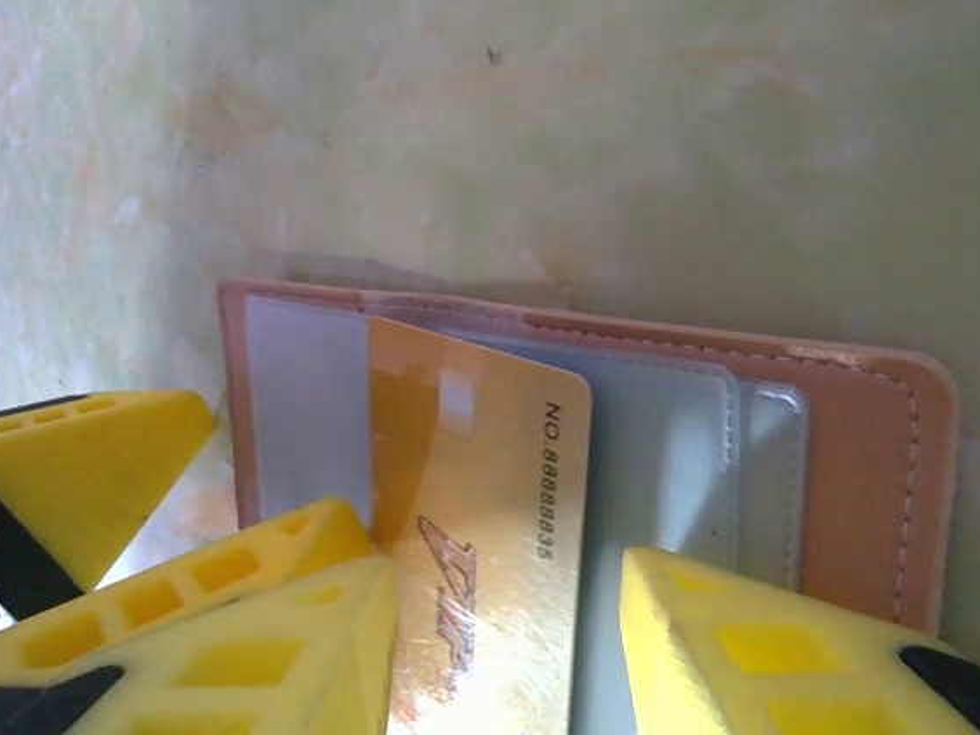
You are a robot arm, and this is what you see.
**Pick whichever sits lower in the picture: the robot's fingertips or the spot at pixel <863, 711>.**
the spot at pixel <863, 711>

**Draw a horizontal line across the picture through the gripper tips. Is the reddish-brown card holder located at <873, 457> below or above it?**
above

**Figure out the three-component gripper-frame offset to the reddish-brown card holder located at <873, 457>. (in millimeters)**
43 millimeters to the right; 24 millimeters up; 4 millimeters back

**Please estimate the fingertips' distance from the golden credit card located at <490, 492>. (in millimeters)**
25 millimeters

